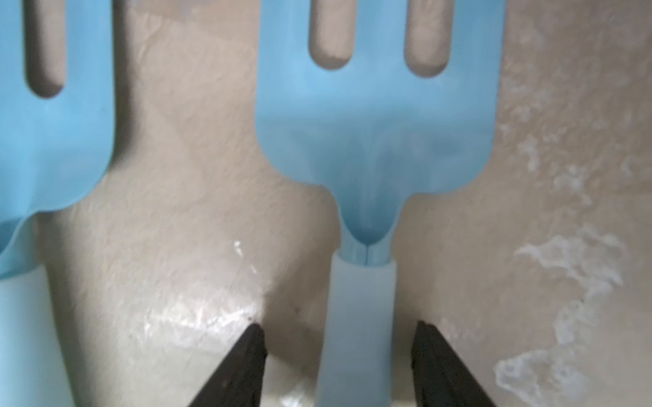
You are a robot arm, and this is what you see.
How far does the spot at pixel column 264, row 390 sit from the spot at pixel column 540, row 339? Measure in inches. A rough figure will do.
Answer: Roughly 4 inches.
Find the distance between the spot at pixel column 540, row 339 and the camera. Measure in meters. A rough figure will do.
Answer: Roughly 0.10 meters.
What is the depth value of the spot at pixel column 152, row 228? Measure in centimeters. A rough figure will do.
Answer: Roughly 10 centimeters.
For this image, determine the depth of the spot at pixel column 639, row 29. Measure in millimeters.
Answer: Roughly 80 millimeters.
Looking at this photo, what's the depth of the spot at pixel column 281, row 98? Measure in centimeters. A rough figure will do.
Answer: Roughly 9 centimeters.
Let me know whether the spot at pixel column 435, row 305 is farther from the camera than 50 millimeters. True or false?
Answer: True.
